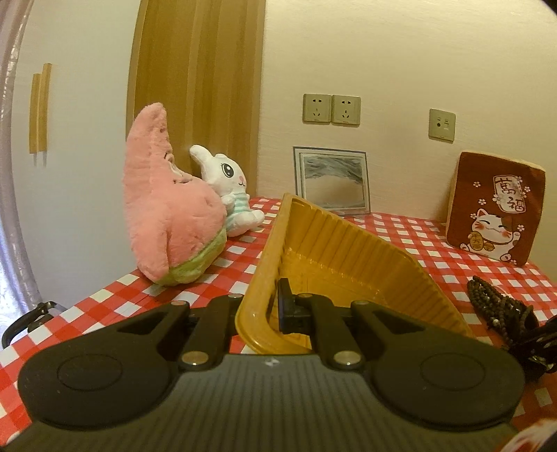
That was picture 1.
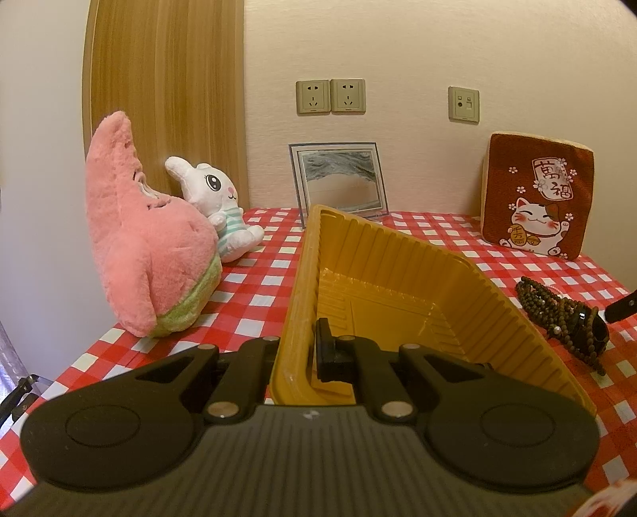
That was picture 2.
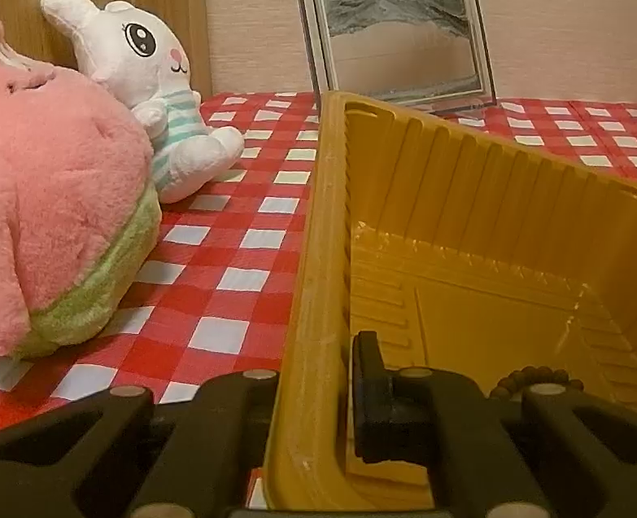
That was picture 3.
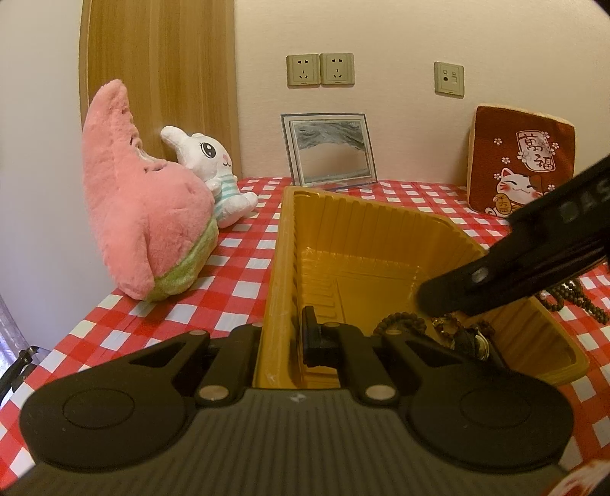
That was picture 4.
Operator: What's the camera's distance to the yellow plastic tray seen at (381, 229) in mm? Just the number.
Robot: 316
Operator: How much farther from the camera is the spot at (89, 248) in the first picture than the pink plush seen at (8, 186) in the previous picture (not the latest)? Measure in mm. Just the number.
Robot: 214
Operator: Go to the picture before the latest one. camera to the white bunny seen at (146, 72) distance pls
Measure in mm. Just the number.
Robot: 400
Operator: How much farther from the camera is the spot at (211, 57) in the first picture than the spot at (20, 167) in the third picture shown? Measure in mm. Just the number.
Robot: 213
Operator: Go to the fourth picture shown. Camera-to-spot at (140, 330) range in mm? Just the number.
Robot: 233
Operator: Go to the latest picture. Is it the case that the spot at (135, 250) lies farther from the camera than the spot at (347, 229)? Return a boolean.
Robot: False
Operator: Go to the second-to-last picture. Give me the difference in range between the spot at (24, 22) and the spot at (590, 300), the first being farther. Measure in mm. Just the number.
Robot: 54
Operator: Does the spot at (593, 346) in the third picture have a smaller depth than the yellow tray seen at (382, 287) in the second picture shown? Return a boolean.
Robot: True
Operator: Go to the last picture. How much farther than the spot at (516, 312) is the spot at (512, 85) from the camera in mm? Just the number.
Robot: 347
